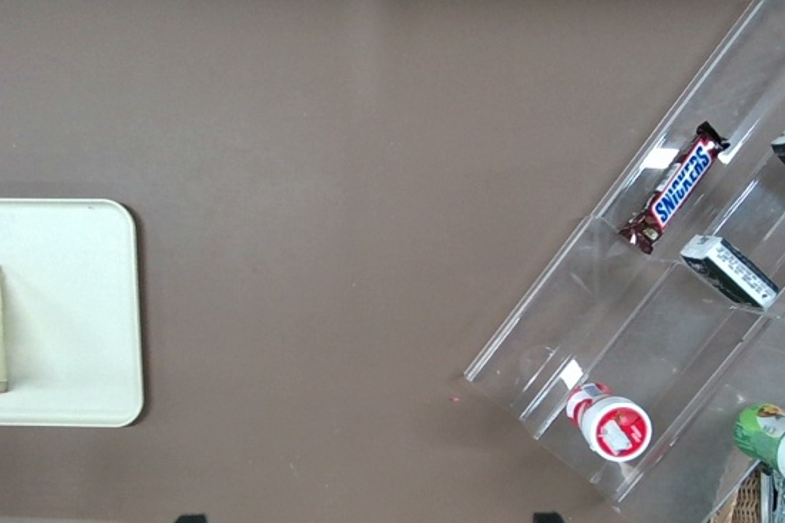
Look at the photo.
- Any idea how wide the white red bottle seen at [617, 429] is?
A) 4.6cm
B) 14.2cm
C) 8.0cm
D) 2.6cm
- A)
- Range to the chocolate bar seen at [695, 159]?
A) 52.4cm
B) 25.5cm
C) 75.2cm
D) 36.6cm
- A)
